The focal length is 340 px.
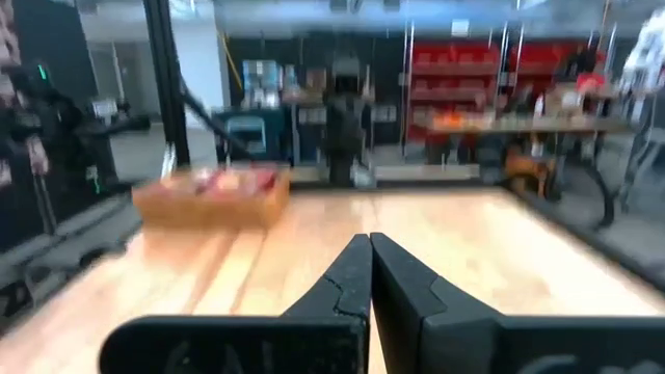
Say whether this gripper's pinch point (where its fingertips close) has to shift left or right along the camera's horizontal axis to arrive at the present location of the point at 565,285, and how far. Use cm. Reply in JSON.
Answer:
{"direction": "right", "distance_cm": 27.6}

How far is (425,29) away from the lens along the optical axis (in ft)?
12.464

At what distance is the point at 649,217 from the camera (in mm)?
2697

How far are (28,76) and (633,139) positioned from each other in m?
3.968

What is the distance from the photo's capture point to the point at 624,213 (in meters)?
2.772

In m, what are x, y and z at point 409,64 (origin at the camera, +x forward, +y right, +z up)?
(3.930, 0.875, 1.455)

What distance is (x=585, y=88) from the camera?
11.043ft

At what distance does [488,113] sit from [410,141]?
34.84 inches

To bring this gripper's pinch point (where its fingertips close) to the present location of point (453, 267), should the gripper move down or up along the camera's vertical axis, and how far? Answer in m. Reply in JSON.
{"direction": "down", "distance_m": 0.087}

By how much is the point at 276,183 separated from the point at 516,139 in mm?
3028

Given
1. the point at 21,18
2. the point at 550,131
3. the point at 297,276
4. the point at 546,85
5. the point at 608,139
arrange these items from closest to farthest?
the point at 297,276 < the point at 21,18 < the point at 550,131 < the point at 608,139 < the point at 546,85

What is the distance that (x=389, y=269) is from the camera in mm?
79

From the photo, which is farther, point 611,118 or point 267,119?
point 611,118

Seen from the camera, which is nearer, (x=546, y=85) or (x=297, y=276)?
(x=297, y=276)

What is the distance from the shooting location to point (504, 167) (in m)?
2.907

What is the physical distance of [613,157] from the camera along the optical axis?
343.3cm

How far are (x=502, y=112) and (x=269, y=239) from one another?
3.242m

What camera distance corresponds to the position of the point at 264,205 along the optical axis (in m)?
0.556

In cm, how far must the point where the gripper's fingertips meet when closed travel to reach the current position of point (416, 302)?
4.6

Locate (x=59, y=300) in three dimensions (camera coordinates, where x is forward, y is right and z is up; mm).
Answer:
(395, -326, -132)

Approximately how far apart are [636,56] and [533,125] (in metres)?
1.053

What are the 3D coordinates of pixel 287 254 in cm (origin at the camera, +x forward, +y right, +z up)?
(49.8, -7.1, -9.5)

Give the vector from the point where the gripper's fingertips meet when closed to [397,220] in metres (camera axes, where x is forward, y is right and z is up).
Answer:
(0.497, 0.102, -0.038)

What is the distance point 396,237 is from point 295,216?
7.67 inches

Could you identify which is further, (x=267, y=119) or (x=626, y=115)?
(x=626, y=115)

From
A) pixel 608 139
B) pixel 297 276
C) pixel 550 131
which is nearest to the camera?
pixel 297 276

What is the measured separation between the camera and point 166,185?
2.086 ft
